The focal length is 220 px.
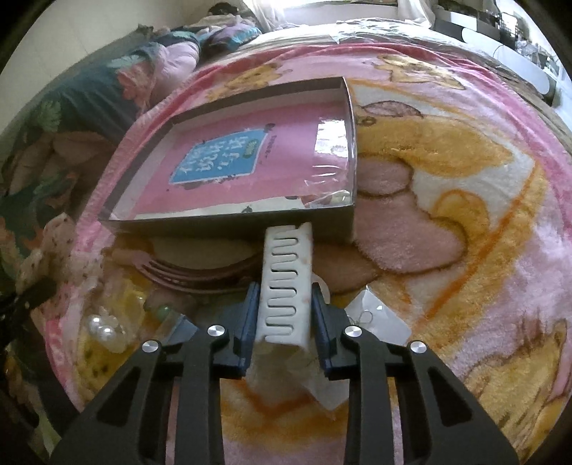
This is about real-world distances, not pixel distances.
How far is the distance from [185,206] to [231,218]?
0.104 metres

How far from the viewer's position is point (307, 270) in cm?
11.4

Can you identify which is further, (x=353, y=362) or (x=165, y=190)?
(x=165, y=190)

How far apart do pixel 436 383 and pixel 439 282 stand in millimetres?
86

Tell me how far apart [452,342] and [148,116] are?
2.189 ft

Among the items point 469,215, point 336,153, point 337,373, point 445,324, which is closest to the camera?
point 337,373

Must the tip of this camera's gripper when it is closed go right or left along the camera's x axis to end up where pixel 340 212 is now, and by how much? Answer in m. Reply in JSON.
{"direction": "right", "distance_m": 0.031}

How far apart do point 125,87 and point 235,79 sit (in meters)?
0.291

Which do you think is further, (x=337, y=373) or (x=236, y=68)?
(x=236, y=68)

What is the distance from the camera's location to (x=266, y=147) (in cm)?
22.7

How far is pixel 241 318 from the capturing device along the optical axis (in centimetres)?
9.1

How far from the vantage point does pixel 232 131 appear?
273 mm

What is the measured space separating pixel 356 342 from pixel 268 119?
11.02 inches

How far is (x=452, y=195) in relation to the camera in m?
0.144

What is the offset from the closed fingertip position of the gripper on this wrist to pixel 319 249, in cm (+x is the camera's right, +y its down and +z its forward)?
(2.4, -2.7, 2.4)

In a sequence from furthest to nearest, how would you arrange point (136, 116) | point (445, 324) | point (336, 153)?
point (136, 116), point (336, 153), point (445, 324)

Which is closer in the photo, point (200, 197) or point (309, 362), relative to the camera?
point (309, 362)

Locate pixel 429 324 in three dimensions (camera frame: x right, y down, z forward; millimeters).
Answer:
(89, 54, 104)

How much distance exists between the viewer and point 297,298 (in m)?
0.106

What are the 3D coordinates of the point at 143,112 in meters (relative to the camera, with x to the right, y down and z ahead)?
(-0.370, -0.322, 0.421)

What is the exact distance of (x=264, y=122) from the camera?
0.263 meters

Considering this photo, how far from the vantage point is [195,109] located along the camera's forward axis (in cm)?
30.2

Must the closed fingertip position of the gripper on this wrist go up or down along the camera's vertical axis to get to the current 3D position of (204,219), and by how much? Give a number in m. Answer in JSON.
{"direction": "up", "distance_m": 0.048}

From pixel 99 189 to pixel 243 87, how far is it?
0.380 metres

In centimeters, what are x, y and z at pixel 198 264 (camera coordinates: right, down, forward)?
(-7.0, 2.4, 17.1)

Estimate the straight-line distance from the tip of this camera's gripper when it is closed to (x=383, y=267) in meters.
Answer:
0.067

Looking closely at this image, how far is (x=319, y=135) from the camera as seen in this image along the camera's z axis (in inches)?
8.53
